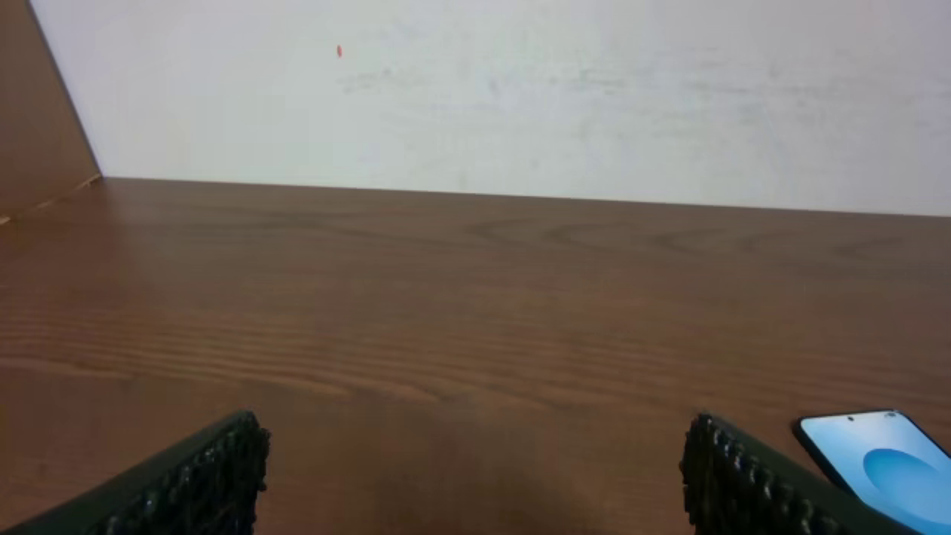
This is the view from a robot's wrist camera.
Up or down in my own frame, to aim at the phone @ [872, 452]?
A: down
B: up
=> A
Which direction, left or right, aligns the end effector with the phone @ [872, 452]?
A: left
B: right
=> B
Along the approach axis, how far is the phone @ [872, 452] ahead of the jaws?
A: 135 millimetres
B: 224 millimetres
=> A
